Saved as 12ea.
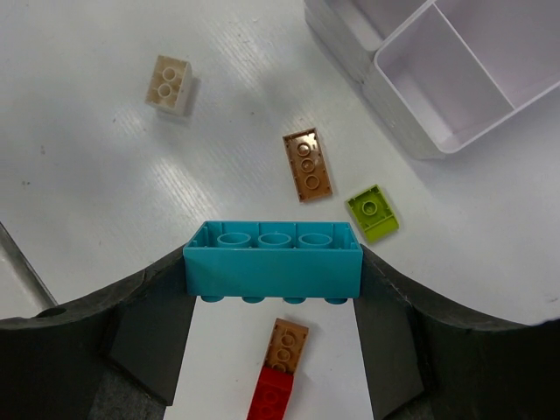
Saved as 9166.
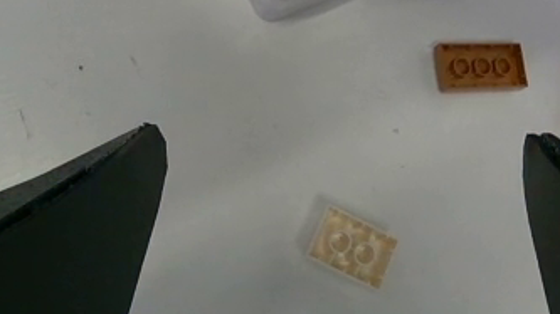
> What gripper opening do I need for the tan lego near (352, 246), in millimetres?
30 mm
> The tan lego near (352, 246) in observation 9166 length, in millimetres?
46 mm
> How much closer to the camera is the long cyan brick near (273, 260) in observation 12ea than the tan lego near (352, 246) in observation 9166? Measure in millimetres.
249 mm
